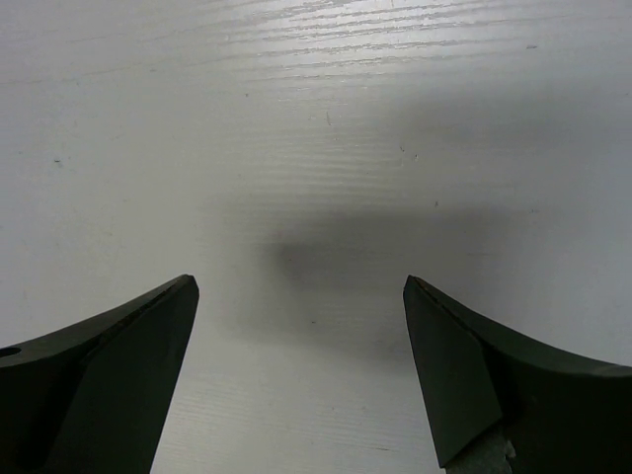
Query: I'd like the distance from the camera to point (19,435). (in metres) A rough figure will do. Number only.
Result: 0.06
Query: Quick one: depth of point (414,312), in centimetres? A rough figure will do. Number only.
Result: 14
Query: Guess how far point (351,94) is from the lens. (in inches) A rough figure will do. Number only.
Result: 6
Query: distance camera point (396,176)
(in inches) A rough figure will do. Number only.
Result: 7
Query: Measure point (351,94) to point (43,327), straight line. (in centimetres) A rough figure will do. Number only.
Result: 26
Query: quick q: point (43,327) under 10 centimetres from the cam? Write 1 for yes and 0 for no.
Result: 0
